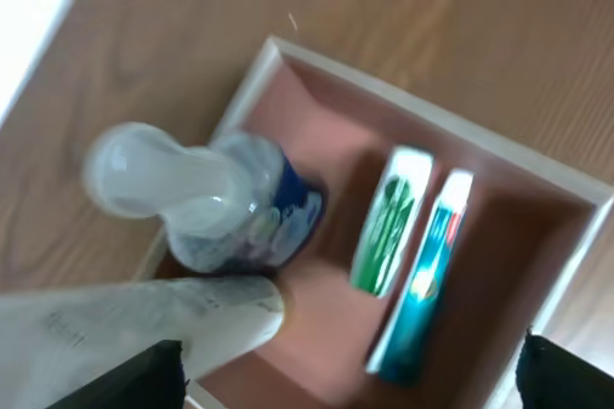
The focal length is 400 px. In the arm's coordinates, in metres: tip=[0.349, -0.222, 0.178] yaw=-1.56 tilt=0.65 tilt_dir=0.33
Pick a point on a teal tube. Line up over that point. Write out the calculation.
Teal tube: pixel (422, 297)
Going straight down, the gripper lands at: (399, 310)
Gap right in the picture ≈ 0.015 m
Gap up in the picture ≈ 0.009 m
Picture right, in the arm's axes = (cos(yaw), sin(yaw)) = (cos(-1.56), sin(-1.56)) = (0.011, -1.000)
Picture up, in the arm's axes = (-sin(yaw), cos(yaw)) = (1.000, 0.011)
Move = gap right × picture right + gap up × picture up = 0.015 × (0.011, -1.000) + 0.009 × (1.000, 0.011) = (0.009, -0.015) m
Target = tip + move = (0.349, -0.222) + (0.009, -0.015) = (0.358, -0.237) m
Distance to move = √(0.009² + (-0.015)²) = 0.017 m
Already lined up (within 0.02 m)? 0.017 < 0.02, so yes
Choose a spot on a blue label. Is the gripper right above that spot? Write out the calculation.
Blue label: pixel (293, 191)
Going straight down, the gripper lands at: (399, 310)
Gap right in the picture ≈ -0.055 m
Gap up in the picture ≈ 0.069 m
Picture right, in the arm's axes = (cos(yaw), sin(yaw)) = (cos(-1.56), sin(-1.56)) = (0.011, -1.000)
Picture up, in the arm's axes = (-sin(yaw), cos(yaw)) = (1.000, 0.011)
Move = gap right × picture right + gap up × picture up = -0.055 × (0.011, -1.000) + 0.069 × (1.000, 0.011) = (0.068, 0.056) m
Target = tip + move = (0.349, -0.222) + (0.068, 0.056) = (0.417, -0.166) m
Distance to move = √(0.068² + 0.056²) = 0.088 m
Lined up (within 0.02 m)? 0.088 ≥ 0.02, so no
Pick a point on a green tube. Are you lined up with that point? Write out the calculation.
Green tube: pixel (391, 219)
Going straight down, the gripper lands at: (399, 310)
Gap right in the picture ≈ 0.000 m
Gap up in the picture ≈ 0.054 m
Picture right, in the arm's axes = (cos(yaw), sin(yaw)) = (cos(-1.56), sin(-1.56)) = (0.011, -1.000)
Picture up, in the arm's axes = (-sin(yaw), cos(yaw)) = (1.000, 0.011)
Move = gap right × picture right + gap up × picture up = 0.000 × (0.011, -1.000) + 0.054 × (1.000, 0.011) = (0.054, 0.001) m
Target = tip + move = (0.349, -0.222) + (0.054, 0.001) = (0.403, -0.221) m
Distance to move = √(0.054² + 0.001²) = 0.054 m
Lined up (within 0.02 m)? 0.054 ≥ 0.02, so no
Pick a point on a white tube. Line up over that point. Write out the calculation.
White tube: pixel (134, 327)
Going straight down, the gripper lands at: (399, 310)
Gap right in the picture ≈ -0.094 m
Gap up in the picture ≈ -0.001 m
Picture right, in the arm's axes = (cos(yaw), sin(yaw)) = (cos(-1.56), sin(-1.56)) = (0.011, -1.000)
Picture up, in the arm's axes = (-sin(yaw), cos(yaw)) = (1.000, 0.011)
Move = gap right × picture right + gap up × picture up = -0.094 × (0.011, -1.000) + (-0.001) × (1.000, 0.011) = (-0.002, 0.094) m
Target = tip + move = (0.349, -0.222) + (-0.002, 0.094) = (0.347, -0.128) m
Distance to move = √((-0.002)² + 0.094²) = 0.094 m
Already lined up (within 0.02 m)? 0.094 ≥ 0.02, so no
